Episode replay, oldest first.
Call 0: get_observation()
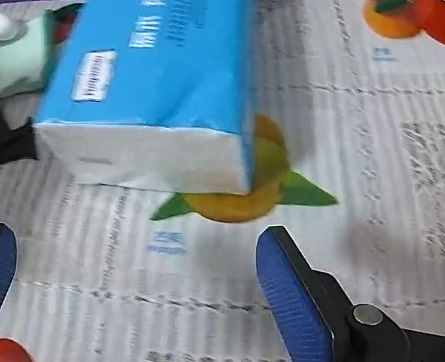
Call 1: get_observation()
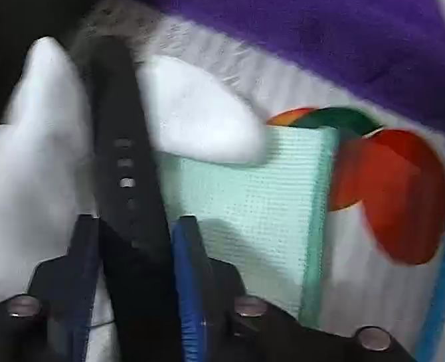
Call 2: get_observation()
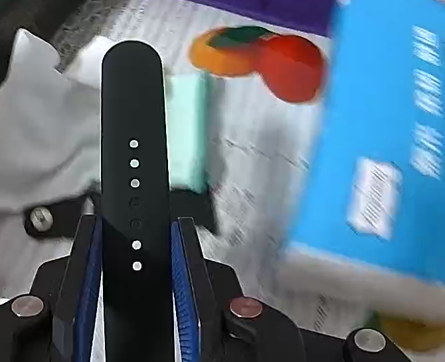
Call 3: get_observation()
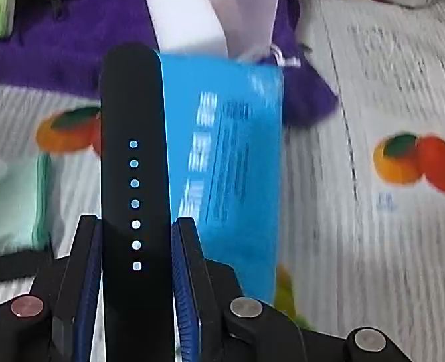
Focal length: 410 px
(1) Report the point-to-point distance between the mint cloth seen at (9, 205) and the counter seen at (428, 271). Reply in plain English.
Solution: It's about 27.9 cm.
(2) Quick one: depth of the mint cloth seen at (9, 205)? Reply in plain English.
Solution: Maybe 24.2 cm.
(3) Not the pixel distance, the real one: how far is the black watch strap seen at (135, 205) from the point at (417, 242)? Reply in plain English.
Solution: Roughly 21.4 cm.
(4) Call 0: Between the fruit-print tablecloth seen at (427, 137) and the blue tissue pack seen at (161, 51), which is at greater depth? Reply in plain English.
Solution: the fruit-print tablecloth
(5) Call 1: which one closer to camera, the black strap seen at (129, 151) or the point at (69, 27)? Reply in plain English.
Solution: The black strap seen at (129, 151), it seems.
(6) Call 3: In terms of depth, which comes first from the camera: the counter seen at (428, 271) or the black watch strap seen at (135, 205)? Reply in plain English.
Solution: That would be the black watch strap.
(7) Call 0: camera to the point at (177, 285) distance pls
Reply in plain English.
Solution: It's 17.9 cm away.
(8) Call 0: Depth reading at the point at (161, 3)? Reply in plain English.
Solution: Maybe 17.9 cm.
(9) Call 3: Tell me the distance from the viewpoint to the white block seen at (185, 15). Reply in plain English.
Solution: It's 29.9 cm away.
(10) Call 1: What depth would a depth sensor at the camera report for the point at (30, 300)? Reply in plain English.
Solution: Close to 7.6 cm.
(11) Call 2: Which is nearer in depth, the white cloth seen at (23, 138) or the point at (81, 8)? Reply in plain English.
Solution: The closer one is the white cloth seen at (23, 138).
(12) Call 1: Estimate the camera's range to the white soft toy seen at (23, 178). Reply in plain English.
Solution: It's 10.8 cm away.
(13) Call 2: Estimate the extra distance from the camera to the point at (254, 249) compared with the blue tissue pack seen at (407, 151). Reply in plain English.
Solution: The point at (254, 249) sits 4.4 cm further back.
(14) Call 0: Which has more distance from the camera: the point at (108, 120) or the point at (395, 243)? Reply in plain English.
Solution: The more distant is the point at (395, 243).
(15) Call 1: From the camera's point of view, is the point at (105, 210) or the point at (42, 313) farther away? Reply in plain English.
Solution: The point at (105, 210) is further away.
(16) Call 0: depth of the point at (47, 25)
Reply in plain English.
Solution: Its depth is about 25.2 cm.
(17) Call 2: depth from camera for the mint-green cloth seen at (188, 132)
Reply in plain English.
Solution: 20.7 cm.
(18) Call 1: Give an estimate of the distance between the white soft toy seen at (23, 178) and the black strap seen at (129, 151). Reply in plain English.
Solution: Looks like 3.3 cm.
